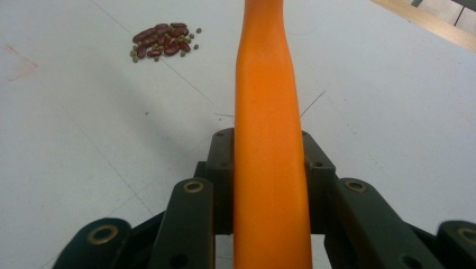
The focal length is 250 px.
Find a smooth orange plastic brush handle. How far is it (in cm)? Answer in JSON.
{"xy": [272, 230], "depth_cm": 6.8}
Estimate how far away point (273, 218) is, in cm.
7.0
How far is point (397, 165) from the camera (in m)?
0.20
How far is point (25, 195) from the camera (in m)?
0.15
